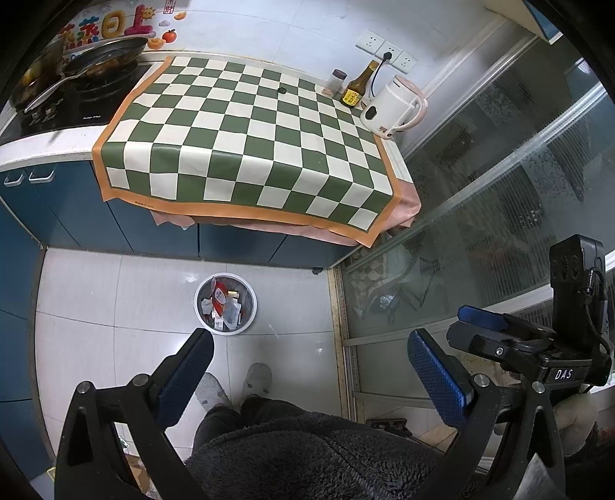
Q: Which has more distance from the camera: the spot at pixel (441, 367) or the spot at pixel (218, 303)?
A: the spot at pixel (218, 303)
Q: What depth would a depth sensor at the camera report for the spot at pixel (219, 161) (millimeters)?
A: approx. 492 millimetres
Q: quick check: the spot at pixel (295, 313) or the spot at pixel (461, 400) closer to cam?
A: the spot at pixel (461, 400)
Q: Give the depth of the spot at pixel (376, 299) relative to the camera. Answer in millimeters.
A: approx. 1171 millimetres
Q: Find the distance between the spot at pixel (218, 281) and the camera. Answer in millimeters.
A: approx. 932 millimetres
